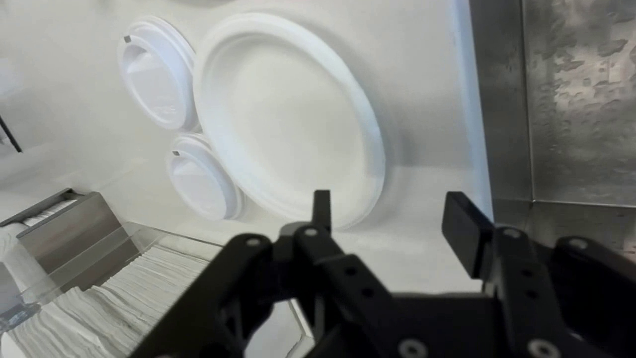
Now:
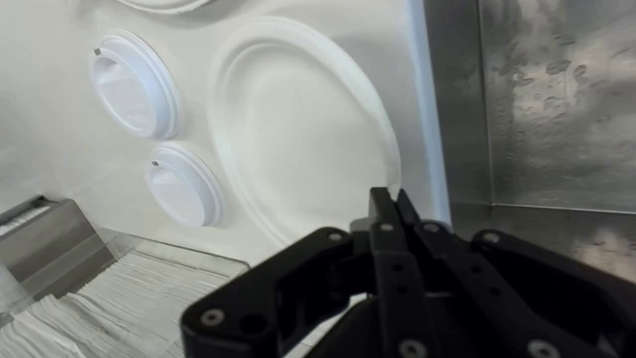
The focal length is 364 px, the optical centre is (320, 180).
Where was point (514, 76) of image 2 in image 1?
[559, 59]
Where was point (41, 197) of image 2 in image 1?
[70, 190]
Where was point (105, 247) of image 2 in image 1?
[130, 241]
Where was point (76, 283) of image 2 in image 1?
[101, 276]
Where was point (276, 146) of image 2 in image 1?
[301, 133]
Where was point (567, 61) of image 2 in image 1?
[623, 41]
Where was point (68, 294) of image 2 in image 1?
[93, 287]
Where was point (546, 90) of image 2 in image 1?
[598, 73]
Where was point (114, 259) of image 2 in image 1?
[138, 253]
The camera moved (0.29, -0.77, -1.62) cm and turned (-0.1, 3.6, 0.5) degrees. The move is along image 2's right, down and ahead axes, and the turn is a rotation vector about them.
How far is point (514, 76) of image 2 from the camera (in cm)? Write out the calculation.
Match in image 1: (559, 59)
Lens distortion: small
Without the rotation = (559, 59) rotated by (0.1, -3.6, -0.5) degrees = (527, 61)
Parallax in y = 61 − 76 = -15 px
Pixels from centre = 61 − 180 = -119 px
Depth = (focal length × move down − pixels from centre × move ahead) / parallax = (364 × (-0.77) − (-119) × (-1.62)) / (-15) = (-280.28 − 192.78) / (-15) = -473.06 / (-15) = 31.5 cm
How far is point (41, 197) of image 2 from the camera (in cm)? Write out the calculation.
Match in image 1: (70, 190)
Lens distortion: small
Without the rotation = (70, 190) rotated by (0.1, -3.6, -0.5) degrees = (35, 192)
Parallax in x = 35 − 41 = -6 px, too small to triangulate
Estimated depth ≈ 62.2 cm
